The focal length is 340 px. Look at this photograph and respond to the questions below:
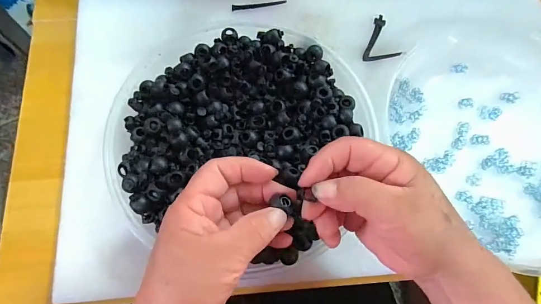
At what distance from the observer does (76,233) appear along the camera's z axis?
0.983 ft

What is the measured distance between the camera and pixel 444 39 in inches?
15.01

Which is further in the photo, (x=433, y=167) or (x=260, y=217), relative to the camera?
(x=433, y=167)

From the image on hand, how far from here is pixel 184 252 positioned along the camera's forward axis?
19.0cm

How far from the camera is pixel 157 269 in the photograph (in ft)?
0.629

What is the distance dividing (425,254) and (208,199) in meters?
0.133

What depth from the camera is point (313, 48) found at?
0.318m

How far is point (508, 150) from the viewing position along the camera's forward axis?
32.9 centimetres

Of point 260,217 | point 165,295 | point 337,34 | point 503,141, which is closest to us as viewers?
point 165,295

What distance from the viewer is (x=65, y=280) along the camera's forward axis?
0.943 feet

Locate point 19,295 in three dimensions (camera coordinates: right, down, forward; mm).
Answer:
(-230, 131, 309)

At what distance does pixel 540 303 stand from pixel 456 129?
0.999ft

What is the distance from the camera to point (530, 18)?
402mm

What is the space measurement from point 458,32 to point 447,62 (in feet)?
0.181

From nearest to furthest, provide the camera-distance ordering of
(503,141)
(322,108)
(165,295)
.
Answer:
(165,295) → (322,108) → (503,141)

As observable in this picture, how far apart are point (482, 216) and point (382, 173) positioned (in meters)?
0.168

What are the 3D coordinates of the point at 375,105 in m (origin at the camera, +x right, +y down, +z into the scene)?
(0.106, -0.047, 0.342)

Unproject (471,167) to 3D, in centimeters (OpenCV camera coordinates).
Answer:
(19.5, 1.5, 32.7)

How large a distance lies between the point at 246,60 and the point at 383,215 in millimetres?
198

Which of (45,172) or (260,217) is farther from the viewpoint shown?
(45,172)

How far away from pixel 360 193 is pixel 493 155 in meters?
0.213

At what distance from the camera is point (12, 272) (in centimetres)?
30.9

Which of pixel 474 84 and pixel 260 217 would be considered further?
pixel 474 84
